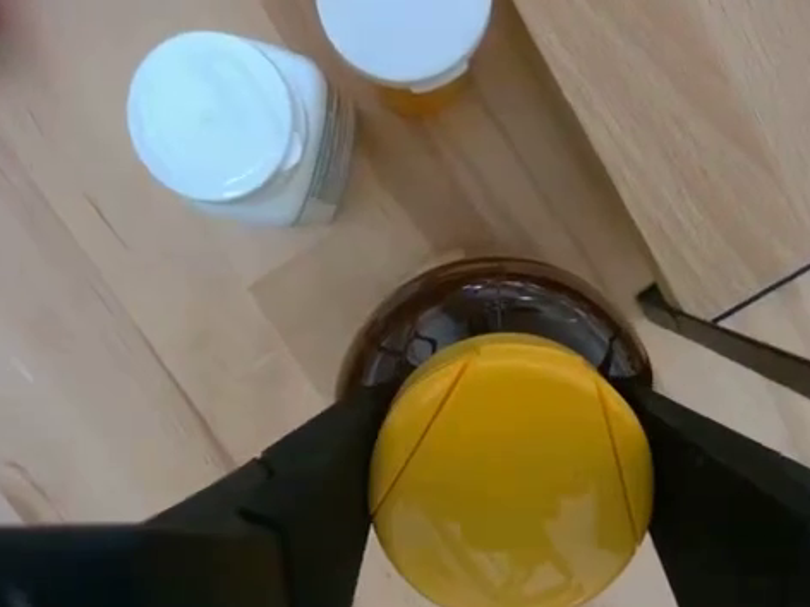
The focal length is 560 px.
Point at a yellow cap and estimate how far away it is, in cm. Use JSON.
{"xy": [512, 482], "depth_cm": 8.4}
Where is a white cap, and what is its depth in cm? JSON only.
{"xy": [404, 40], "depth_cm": 14.2}
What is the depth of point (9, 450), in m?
0.226
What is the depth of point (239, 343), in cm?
21.9
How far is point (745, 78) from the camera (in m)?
0.165
